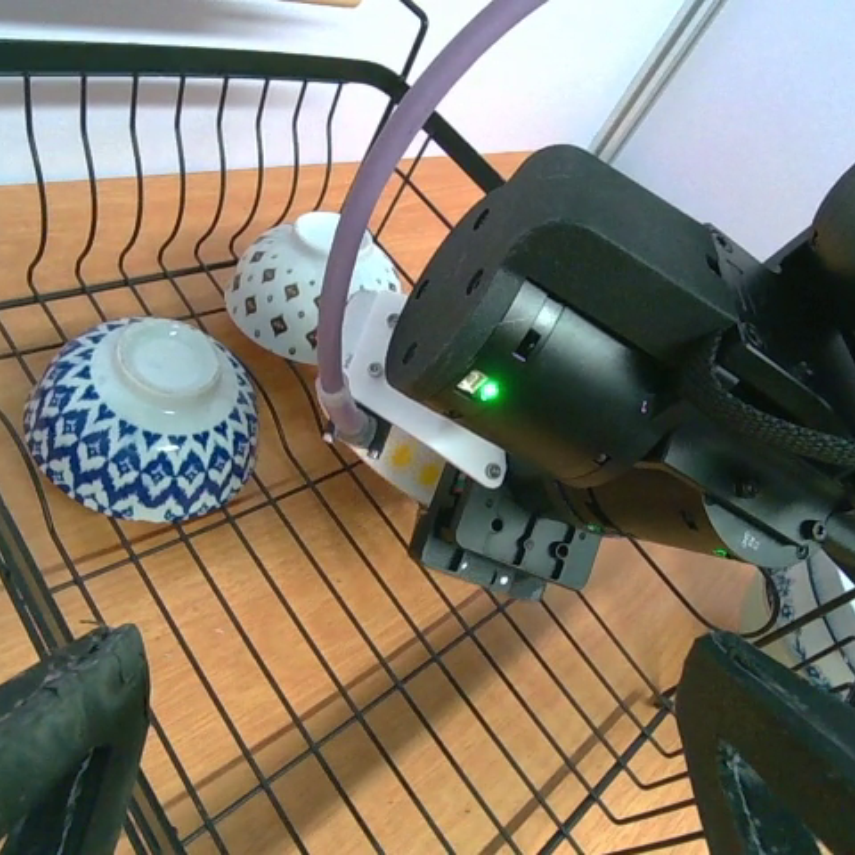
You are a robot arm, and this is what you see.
the on-screen vertical direction for getting the blue-patterned bowl near (148, 419) to the diamond-patterned bowl near (298, 287) is up
The side of the image the blue-patterned bowl near (148, 419) must move toward to reach the diamond-patterned bowl near (298, 287) is the right.
The correct sideways move for the gripper to line up with the dish rack near (113, 61) is to the left.
Toward the blue-patterned bowl near (148, 419), the dish rack near (113, 61) must move in the image in this vertical direction: down.
